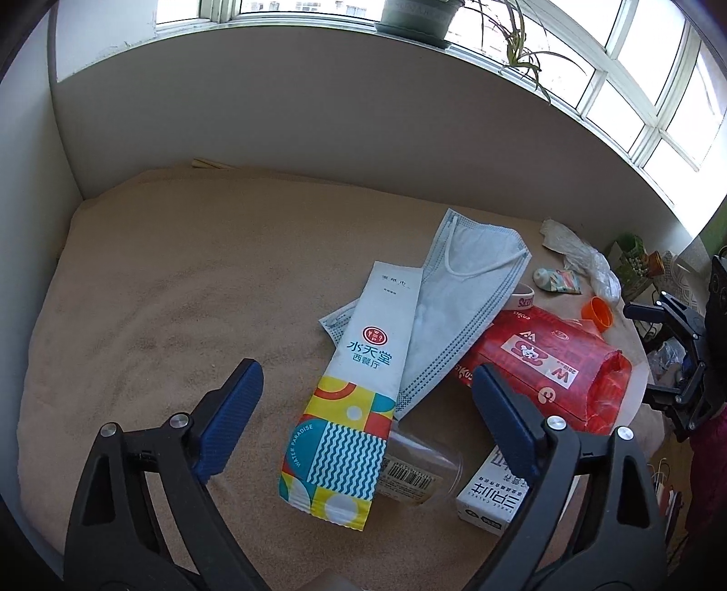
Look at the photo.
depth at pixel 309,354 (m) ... 0.19
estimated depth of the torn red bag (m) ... 0.14
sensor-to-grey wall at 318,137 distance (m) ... 0.28
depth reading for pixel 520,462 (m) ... 0.06
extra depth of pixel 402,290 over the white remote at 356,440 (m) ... Not in this picture.
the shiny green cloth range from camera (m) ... Not in the image.
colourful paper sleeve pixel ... 357,391
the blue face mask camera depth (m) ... 0.20
